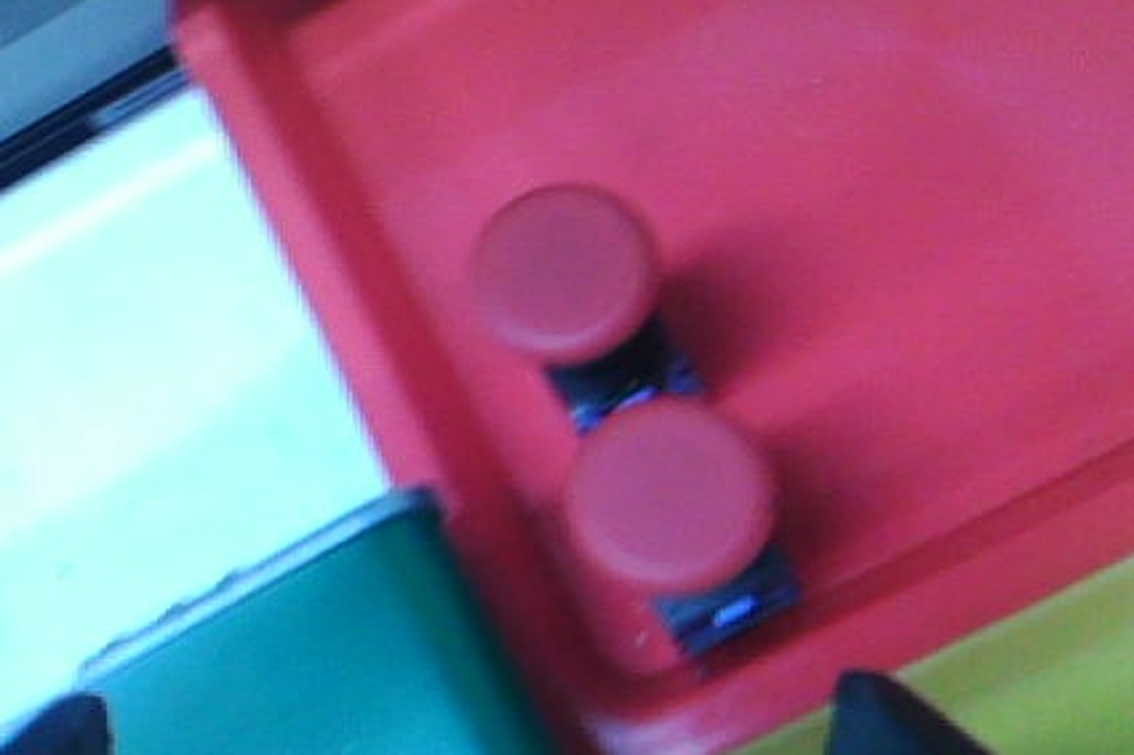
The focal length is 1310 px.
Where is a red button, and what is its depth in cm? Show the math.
Position in the image: (668, 494)
Edge pixels: (598, 430), (737, 569)
Span in pixels = √((737 - 598)² + (569 - 430)²) = 197 px
True span ≈ 3.6 cm
Depth = focal length × true span / span in pixels = 1310 × 3.6 / 197 = 23.9 cm
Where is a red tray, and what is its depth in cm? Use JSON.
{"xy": [953, 97], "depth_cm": 32.2}
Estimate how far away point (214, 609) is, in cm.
26.0
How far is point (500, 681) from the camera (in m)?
0.250
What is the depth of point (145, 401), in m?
0.359
